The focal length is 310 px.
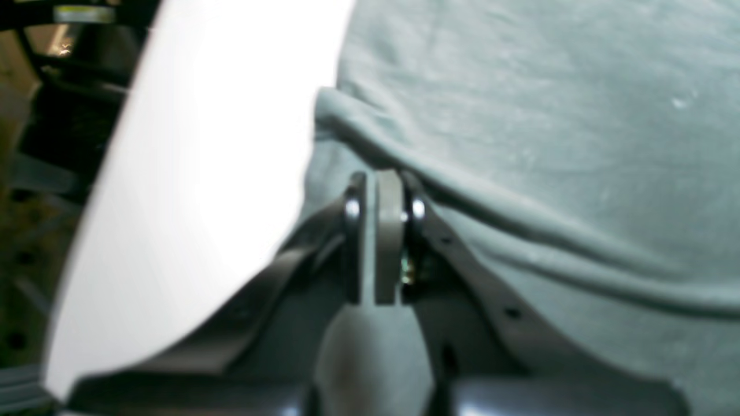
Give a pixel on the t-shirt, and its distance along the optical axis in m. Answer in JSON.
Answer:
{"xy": [550, 115], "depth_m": 0.210}

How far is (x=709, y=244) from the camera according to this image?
181 mm

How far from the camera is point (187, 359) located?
50 mm

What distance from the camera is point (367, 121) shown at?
0.759 ft

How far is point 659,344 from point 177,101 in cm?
38.0

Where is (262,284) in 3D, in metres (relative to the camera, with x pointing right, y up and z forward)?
(-0.025, -0.016, 0.070)

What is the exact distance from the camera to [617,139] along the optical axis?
0.200 m

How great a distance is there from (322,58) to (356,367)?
226mm

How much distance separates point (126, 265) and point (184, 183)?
7.8 cm

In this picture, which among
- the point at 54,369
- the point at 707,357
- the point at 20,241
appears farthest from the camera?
the point at 20,241

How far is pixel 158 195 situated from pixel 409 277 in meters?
0.240

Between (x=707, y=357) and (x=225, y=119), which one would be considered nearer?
(x=707, y=357)

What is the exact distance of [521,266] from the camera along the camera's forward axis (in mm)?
199

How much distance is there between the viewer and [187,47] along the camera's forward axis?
268mm

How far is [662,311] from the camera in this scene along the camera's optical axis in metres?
0.181

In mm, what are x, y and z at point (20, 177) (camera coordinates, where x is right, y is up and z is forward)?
(-886, 84, 763)

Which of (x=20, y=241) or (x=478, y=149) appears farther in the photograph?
(x=20, y=241)

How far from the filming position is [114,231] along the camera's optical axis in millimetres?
250
